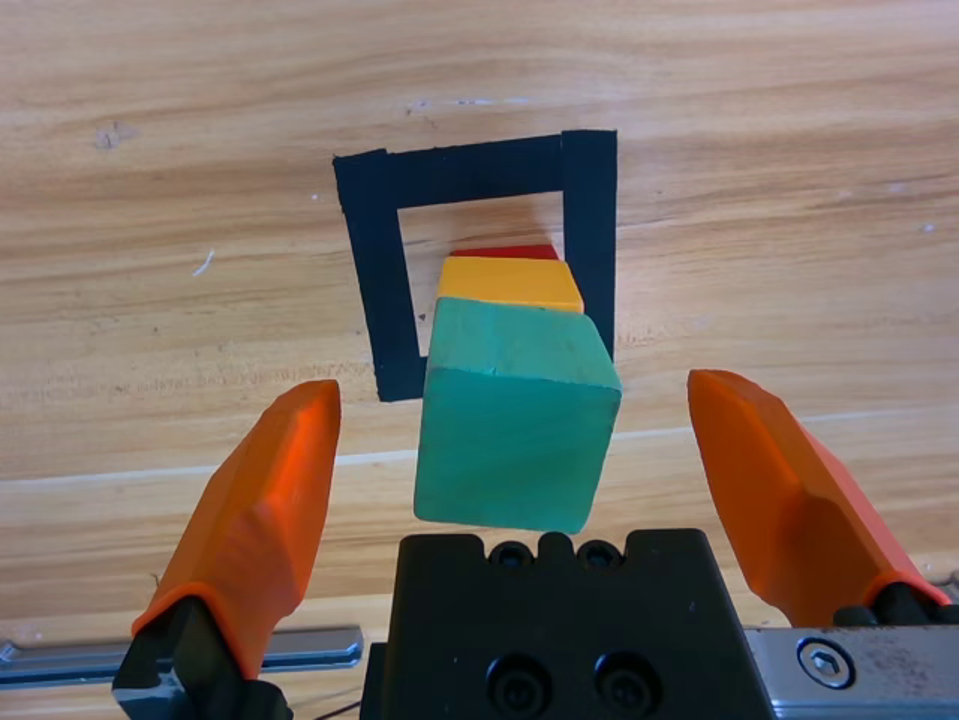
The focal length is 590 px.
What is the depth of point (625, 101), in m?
0.205
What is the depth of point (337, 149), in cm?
21.2
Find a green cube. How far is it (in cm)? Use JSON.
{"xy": [525, 390], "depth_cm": 11.6}
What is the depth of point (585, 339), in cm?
13.3
